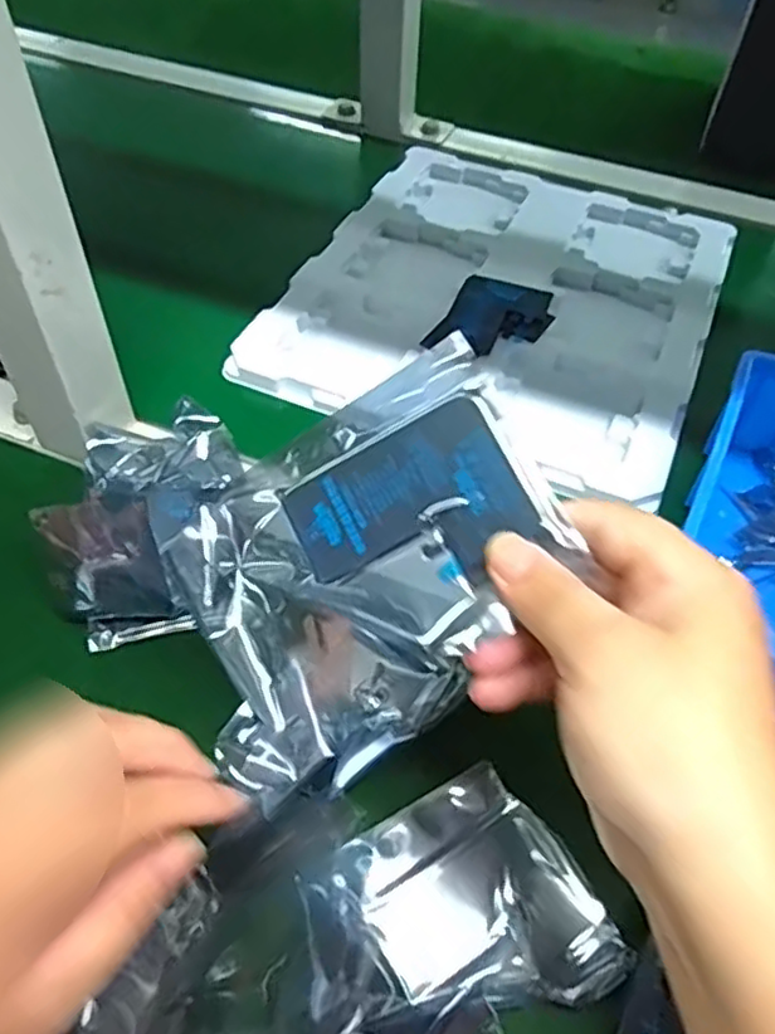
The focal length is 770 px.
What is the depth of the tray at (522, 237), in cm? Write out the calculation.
Opposite edges: (236, 336), (674, 459)
Physical size ≈ 32.1 cm
Size in pixels = √((674 - 236)² + (459 - 336)²) = 455 px
Distance = focal length · physical size / size in pixels = 770 · 32.1 / 455 = 54.3 cm
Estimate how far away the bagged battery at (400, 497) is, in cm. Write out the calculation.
Opposite edges: (242, 565), (502, 412)
Physical size ≈ 10.0 cm
Size in pixels = √((502 - 242)² + (565 - 412)²) = 302 px
Distance = focal length · physical size / size in pixels = 770 · 10.0 / 302 = 25.5 cm
